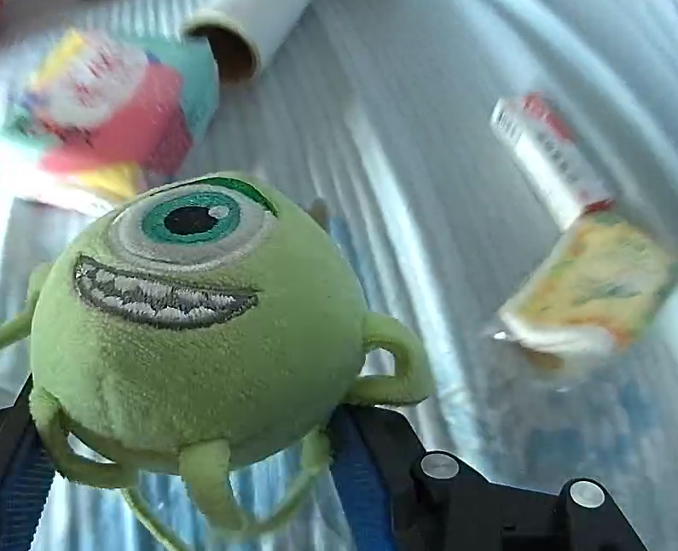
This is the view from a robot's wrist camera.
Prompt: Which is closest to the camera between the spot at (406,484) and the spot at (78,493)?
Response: the spot at (406,484)

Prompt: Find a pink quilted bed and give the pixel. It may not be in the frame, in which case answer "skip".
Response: skip

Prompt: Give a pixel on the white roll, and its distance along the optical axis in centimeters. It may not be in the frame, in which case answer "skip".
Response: (256,10), 23.7 centimetres

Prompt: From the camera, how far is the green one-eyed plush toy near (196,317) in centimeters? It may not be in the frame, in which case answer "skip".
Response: 8.1 centimetres

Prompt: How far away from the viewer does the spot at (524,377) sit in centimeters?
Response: 18.8 centimetres

